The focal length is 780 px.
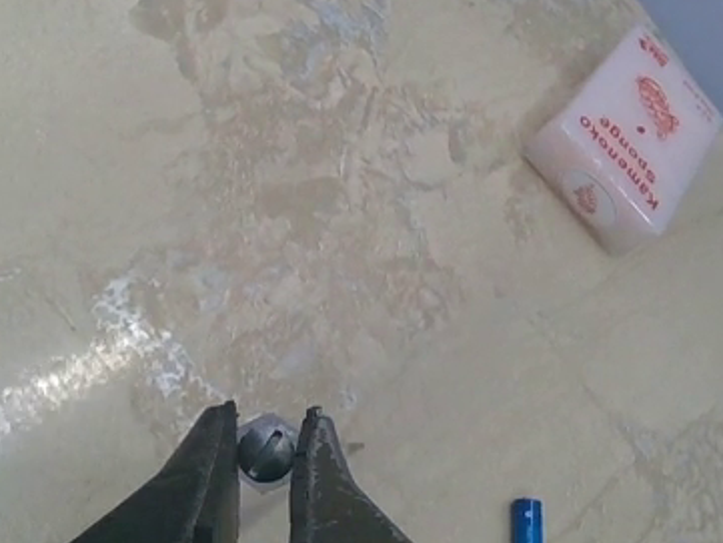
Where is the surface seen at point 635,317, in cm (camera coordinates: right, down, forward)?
(12.7, 2.2, 37.1)

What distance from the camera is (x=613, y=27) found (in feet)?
1.490

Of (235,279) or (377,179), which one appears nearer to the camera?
(235,279)

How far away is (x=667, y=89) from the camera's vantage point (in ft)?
1.331

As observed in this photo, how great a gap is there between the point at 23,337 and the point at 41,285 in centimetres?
1.8

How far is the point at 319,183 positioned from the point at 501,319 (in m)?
0.094

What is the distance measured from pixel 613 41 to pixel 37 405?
0.368 meters

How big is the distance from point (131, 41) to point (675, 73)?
0.279m

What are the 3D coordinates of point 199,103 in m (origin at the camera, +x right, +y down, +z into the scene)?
(-0.060, -0.062, 0.289)

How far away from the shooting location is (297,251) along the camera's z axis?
11.29 inches

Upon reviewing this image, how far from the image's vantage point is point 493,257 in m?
0.338

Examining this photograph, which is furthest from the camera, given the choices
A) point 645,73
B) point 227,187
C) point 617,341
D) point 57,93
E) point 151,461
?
point 645,73

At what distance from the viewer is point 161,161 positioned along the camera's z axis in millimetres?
271

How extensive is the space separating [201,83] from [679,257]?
257 millimetres

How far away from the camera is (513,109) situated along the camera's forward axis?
0.381 meters

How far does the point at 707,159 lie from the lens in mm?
456

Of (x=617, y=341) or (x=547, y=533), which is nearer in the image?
(x=547, y=533)

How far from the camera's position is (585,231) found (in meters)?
0.376

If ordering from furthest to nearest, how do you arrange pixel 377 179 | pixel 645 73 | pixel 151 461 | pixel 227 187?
pixel 645 73 > pixel 377 179 > pixel 227 187 > pixel 151 461

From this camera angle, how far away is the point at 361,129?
1.069 ft

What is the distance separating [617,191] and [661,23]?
0.203 meters

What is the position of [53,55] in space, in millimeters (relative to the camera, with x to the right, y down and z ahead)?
(-106, -74, 265)

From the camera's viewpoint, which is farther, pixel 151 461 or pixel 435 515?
pixel 435 515
